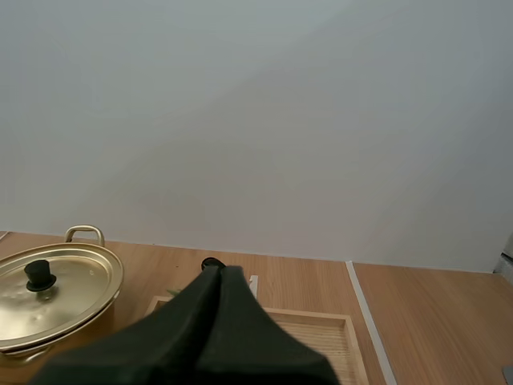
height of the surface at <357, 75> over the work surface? 30.8 cm
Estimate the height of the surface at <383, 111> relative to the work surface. 26.3 cm
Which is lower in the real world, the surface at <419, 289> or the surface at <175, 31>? the surface at <419, 289>
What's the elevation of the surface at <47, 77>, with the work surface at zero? 27.8 cm
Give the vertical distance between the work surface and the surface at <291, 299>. 0.0 cm
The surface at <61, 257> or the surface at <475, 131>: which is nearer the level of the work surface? the surface at <61, 257>
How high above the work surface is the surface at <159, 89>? 27.1 cm
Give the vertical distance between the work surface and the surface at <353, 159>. 18.8 cm
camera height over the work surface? 32.7 cm
